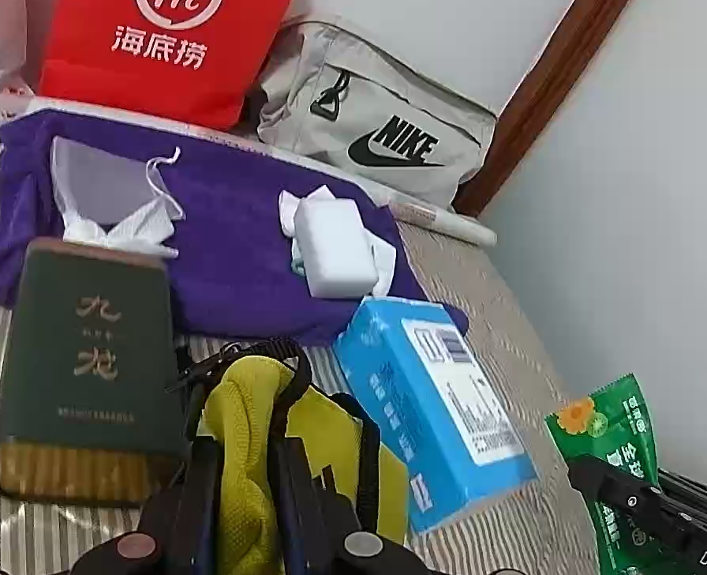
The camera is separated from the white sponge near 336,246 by 15.0 inches.
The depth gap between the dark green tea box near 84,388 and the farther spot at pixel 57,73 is 8.9 inches.
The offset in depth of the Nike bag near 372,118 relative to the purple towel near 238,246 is 6.4 inches.
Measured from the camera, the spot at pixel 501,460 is 11.4 inches away.
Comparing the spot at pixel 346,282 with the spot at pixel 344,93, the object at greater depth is the spot at pixel 344,93.
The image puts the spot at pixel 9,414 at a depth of 5.6 inches.
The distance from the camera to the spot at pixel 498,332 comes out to 22.3 inches.
